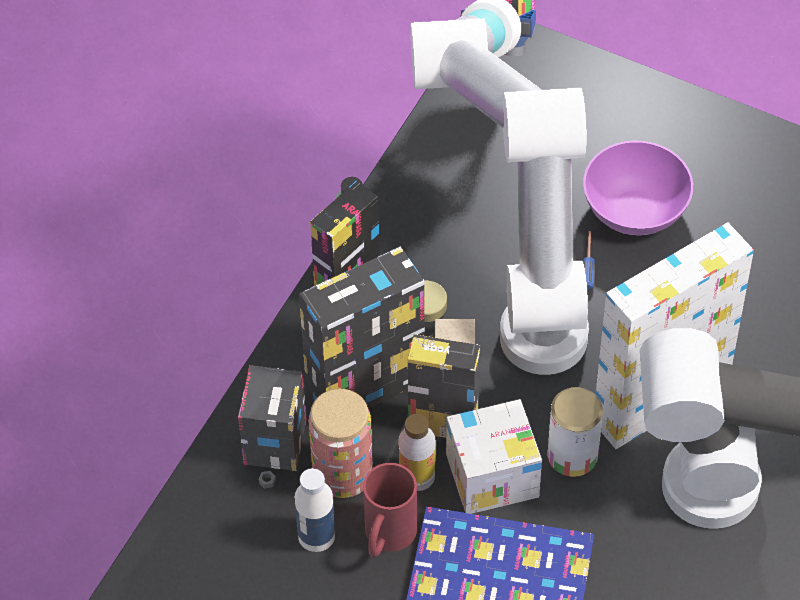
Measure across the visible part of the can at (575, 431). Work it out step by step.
Actual size ≈ 6.6 cm
Opposite edges: (549, 429), (600, 434)
Apparent size = √((600 − 549)² + (434 − 429)²) = 51 px
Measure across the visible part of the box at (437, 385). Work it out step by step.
Actual size ≈ 9.3 cm
Opposite edges: (408, 385), (478, 387)
Apparent size = √((478 − 408)² + (387 − 385)²) = 70 px
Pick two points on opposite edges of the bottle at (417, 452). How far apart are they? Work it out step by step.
Actual size ≈ 4.5 cm
Opposite edges: (399, 452), (434, 452)
Apparent size = 434 − 399 = 35 px
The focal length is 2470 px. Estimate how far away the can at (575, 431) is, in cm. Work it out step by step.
Depth = focal length × actual size ÷ apparent size = 2470 × 6.6 ÷ 51 = 319.6 cm
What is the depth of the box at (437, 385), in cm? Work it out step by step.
Depth = focal length × actual size ÷ apparent size = 2470 × 9.3 ÷ 70 = 328.2 cm
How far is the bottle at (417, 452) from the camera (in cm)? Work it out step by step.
Depth = focal length × actual size ÷ apparent size = 2470 × 4.5 ÷ 35 = 317.6 cm
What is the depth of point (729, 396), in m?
2.999
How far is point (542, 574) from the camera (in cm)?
312.6
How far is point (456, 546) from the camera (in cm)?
315.0
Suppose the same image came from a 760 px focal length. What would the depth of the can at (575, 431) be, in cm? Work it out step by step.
Depth = focal length × actual size ÷ apparent size = 760 × 6.6 ÷ 51 = 98.4 cm
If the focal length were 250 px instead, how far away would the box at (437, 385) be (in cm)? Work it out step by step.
Depth = focal length × actual size ÷ apparent size = 250 × 9.3 ÷ 70 = 33.2 cm
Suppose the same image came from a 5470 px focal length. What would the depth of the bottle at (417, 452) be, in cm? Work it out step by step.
Depth = focal length × actual size ÷ apparent size = 5470 × 4.5 ÷ 35 = 703.3 cm
